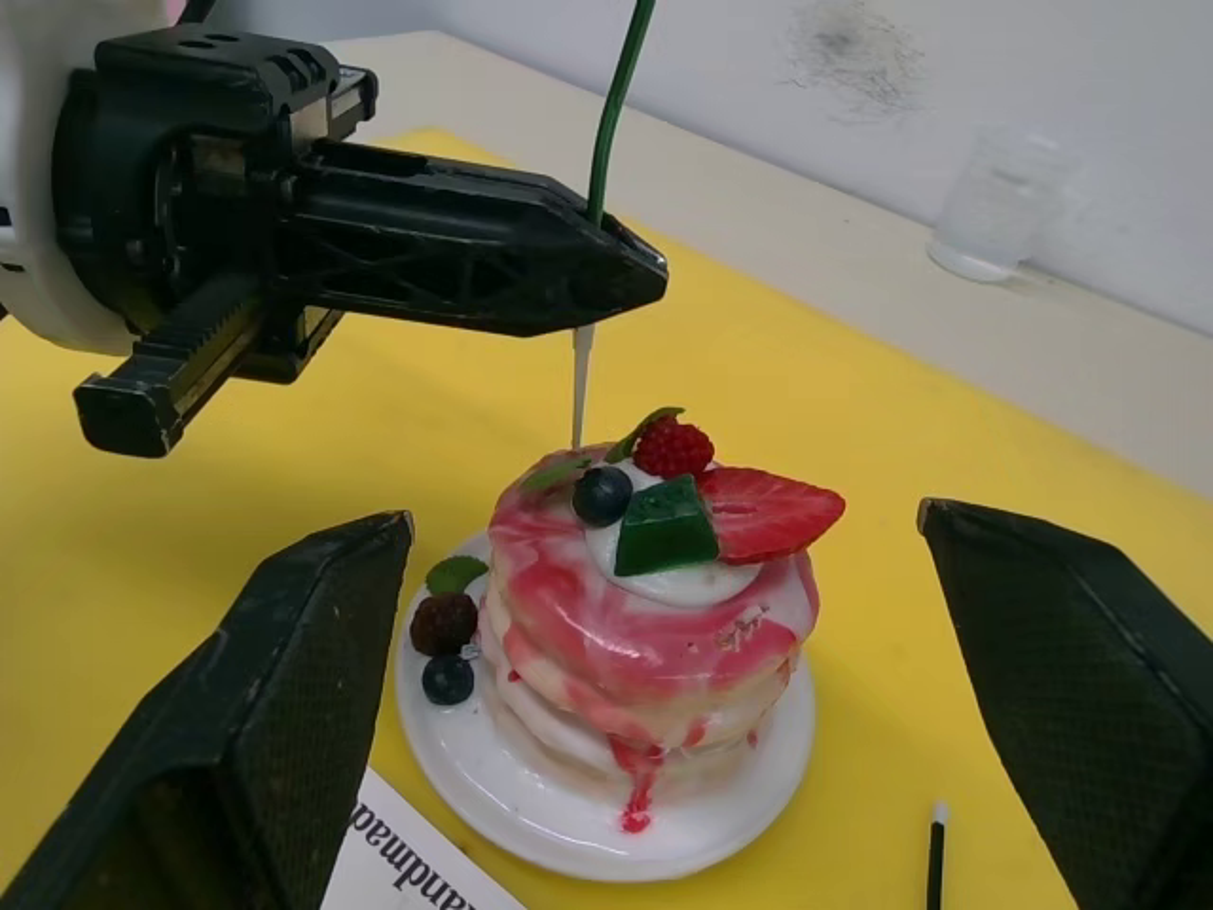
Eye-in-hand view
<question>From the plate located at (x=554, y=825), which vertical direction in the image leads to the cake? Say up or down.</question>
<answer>Up.</answer>
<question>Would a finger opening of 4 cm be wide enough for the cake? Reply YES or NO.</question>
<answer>NO.</answer>
